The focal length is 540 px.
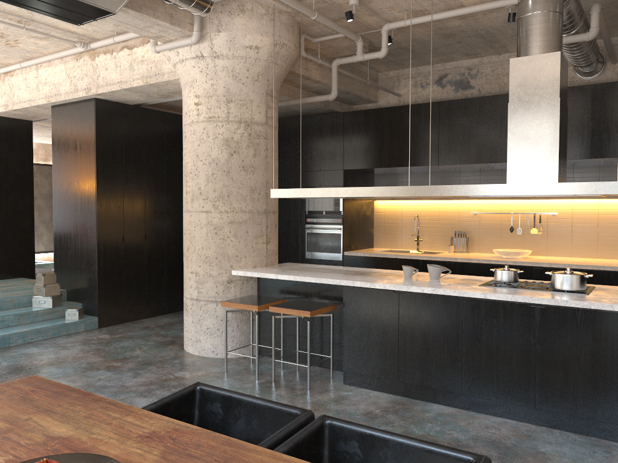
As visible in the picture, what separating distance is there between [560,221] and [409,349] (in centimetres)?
394

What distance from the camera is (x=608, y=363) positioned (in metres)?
3.66

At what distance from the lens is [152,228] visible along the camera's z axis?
776cm

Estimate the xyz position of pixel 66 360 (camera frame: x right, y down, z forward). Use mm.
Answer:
(-2529, 1345, 5585)

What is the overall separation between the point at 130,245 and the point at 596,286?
5.73 metres

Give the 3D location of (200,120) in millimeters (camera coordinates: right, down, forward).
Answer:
(-1152, -1171, 5658)

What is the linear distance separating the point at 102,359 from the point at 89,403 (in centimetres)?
363

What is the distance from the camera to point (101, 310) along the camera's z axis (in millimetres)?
7091

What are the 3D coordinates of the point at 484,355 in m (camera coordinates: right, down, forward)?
(1.35, 0.95, 4.12)

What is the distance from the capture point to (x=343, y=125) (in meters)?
7.90

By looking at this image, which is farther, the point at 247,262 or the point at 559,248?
the point at 559,248

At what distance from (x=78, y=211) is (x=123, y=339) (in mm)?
1918

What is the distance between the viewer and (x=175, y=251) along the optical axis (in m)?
8.13

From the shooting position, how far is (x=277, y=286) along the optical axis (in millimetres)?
5636

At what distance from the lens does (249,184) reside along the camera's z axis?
5.69m

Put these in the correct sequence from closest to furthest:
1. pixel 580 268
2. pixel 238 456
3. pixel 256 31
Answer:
pixel 238 456 < pixel 256 31 < pixel 580 268

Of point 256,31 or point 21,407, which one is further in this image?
point 256,31

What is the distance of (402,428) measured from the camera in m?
3.88

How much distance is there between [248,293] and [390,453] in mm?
3843

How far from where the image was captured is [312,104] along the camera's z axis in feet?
26.4

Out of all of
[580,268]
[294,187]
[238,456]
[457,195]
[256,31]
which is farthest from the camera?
[294,187]

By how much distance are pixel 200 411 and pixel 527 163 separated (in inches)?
121

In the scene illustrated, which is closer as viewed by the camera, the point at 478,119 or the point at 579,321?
the point at 579,321
